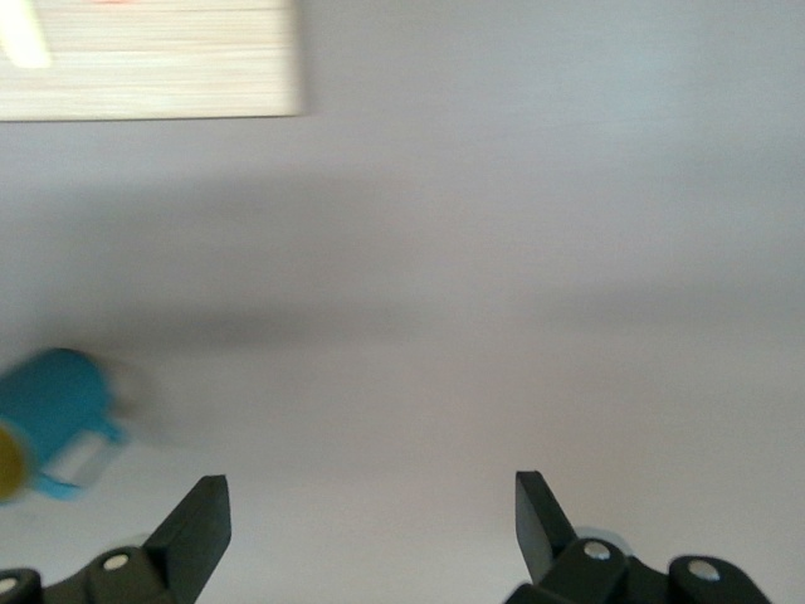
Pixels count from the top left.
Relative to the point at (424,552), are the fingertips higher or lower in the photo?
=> higher
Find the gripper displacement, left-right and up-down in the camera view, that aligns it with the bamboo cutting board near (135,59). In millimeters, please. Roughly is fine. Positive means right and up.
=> (-170, 204)
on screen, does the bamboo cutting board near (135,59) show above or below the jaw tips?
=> above
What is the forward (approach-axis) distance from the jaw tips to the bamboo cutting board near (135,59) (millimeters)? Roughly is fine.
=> 187
